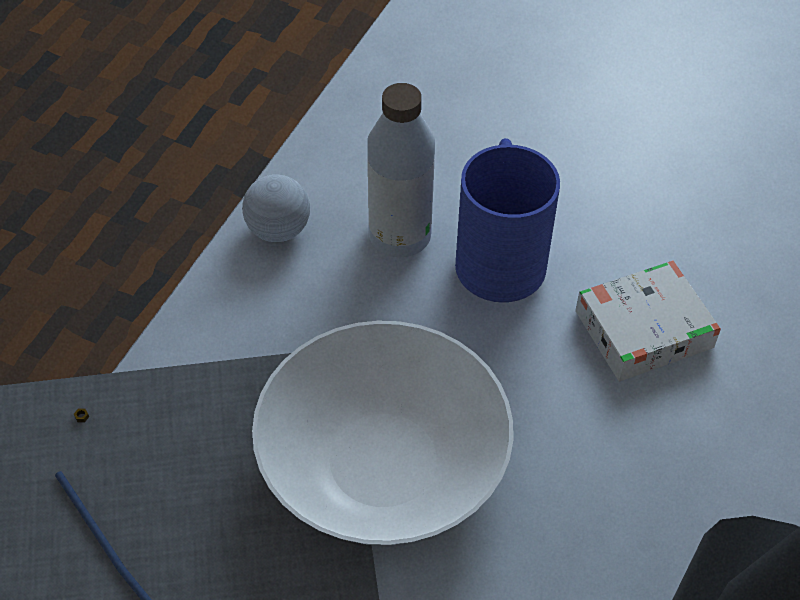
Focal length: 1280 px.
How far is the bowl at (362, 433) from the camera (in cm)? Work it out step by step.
Actual size ≈ 18.6 cm
Endpoints: (252, 433), (512, 433)
Size in pixels = 512 − 252 = 260 px
Distance from the camera = focal length × actual size ÷ size in pixels = 1280 × 18.6 ÷ 260 = 91.6 cm
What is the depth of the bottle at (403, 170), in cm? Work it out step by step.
Actual size ≈ 5.1 cm
Endpoints: (368, 170), (433, 170)
Size in pixels = 433 − 368 = 65 px
Distance from the camera = focal length × actual size ÷ size in pixels = 1280 × 5.1 ÷ 65 = 100.4 cm
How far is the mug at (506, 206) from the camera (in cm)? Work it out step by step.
Actual size ≈ 12.8 cm
Endpoints: (491, 300), (516, 145)
Size in pixels = √((516 − 491)² + (300 − 145)²) = 157 px
Distance from the camera = focal length × actual size ÷ size in pixels = 1280 × 12.8 ÷ 157 = 104.4 cm
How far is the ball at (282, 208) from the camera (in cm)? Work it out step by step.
Actual size ≈ 5.5 cm
Endpoints: (242, 208), (309, 208)
Size in pixels = 309 − 242 = 67 px
Distance from the camera = focal length × actual size ÷ size in pixels = 1280 × 5.5 ÷ 67 = 105.1 cm
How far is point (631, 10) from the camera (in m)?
1.276
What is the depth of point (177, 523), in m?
0.927
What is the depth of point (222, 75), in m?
2.571
